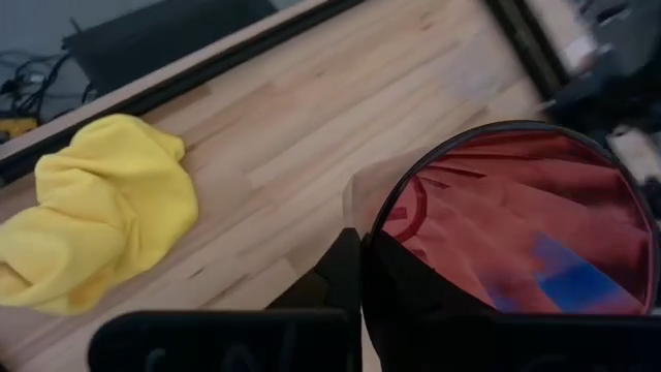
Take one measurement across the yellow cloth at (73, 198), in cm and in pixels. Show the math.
Actual span ≈ 15.6 cm
Edges: (43, 155), (131, 278)
Apparent span = √((131 − 43)² + (278 − 155)²) = 151 px
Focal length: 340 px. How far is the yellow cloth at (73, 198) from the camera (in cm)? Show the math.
Depth = focal length × actual span ÷ apparent span = 340 × 15.6 ÷ 151 = 35.1 cm
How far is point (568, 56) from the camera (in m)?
0.614
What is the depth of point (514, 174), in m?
0.130
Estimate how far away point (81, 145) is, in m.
0.345
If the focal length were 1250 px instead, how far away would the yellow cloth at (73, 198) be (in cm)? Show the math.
Depth = focal length × actual span ÷ apparent span = 1250 × 15.6 ÷ 151 = 129.1 cm
